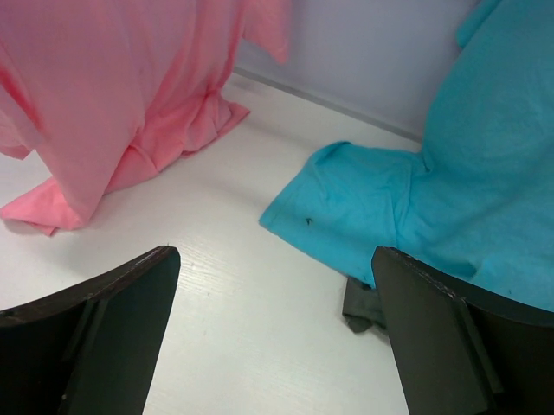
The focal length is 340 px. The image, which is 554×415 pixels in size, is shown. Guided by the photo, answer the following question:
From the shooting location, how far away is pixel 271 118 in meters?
0.647

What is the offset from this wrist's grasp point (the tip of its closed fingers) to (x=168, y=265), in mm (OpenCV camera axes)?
(-43, 4, -9)

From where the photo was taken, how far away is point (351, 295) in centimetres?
47.8

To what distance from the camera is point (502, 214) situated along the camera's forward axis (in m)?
0.390

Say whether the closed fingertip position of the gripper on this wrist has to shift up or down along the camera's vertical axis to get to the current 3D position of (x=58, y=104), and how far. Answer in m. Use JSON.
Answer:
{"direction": "up", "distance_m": 0.127}

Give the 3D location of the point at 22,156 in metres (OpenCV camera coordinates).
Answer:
(-0.303, -0.060, 0.406)

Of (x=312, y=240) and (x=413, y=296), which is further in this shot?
(x=312, y=240)

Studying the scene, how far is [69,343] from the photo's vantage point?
74 millimetres

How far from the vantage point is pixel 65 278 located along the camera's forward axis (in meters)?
0.453

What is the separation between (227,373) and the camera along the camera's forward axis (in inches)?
16.70

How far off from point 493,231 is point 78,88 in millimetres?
491

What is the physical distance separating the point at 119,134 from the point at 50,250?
0.188 m

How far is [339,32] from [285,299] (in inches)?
17.96

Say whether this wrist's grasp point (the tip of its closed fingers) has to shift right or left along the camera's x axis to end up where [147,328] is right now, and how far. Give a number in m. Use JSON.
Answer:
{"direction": "left", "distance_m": 0.044}

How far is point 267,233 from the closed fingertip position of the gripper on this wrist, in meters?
0.379

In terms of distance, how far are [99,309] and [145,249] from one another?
0.427m

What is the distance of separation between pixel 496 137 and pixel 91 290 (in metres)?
0.482

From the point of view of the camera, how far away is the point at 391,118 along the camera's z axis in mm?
688

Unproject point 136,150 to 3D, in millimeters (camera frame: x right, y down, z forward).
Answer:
(-216, -87, 533)

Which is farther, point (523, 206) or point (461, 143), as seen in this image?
point (461, 143)

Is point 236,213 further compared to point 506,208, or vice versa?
point 236,213

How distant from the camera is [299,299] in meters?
0.483

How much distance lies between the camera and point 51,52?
0.324 m

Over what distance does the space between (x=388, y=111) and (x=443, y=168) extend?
18.8 cm

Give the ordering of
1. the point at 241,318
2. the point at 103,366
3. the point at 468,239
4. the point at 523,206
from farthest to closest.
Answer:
the point at 241,318
the point at 468,239
the point at 523,206
the point at 103,366

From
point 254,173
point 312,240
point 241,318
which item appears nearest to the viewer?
point 241,318

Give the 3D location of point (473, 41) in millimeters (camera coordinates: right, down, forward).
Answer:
(283, -235, 480)
